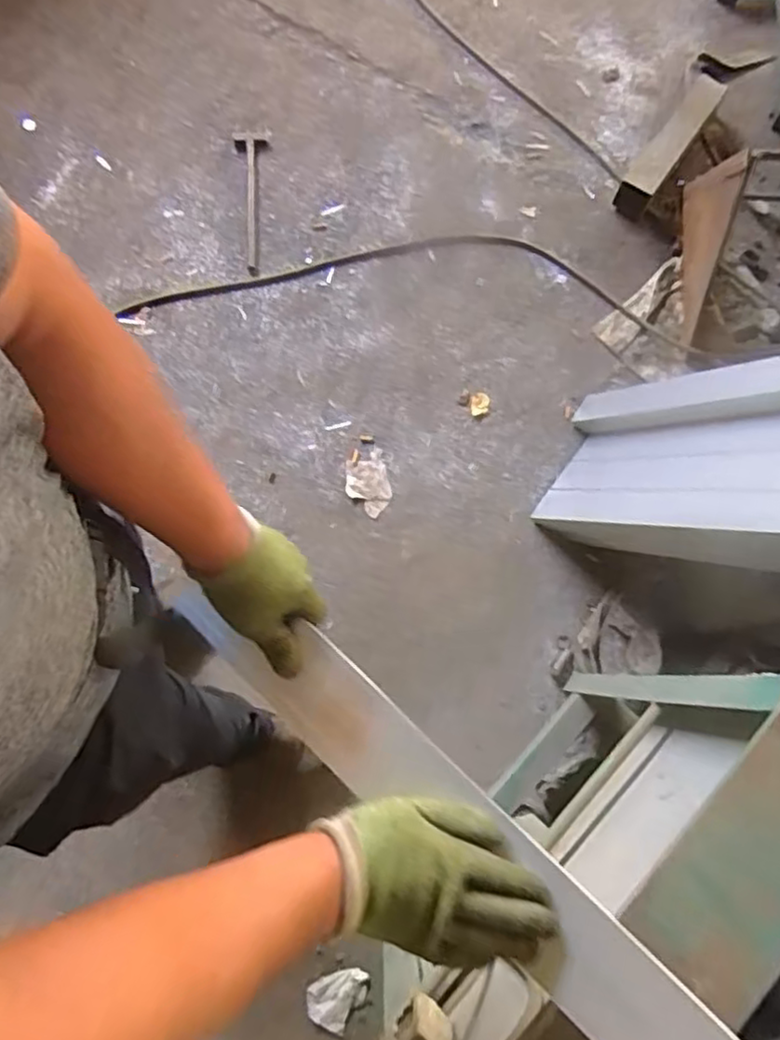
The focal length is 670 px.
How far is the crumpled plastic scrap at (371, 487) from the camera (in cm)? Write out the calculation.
Edge pixels: (357, 450), (375, 519)
Actual span ≈ 15.5 cm
Span in the image = √((375 − 357)² + (519 − 450)²) = 71 px
Distance = focal length × actual span ÷ span in the image = 670 × 15.5 ÷ 71 = 146.3 cm
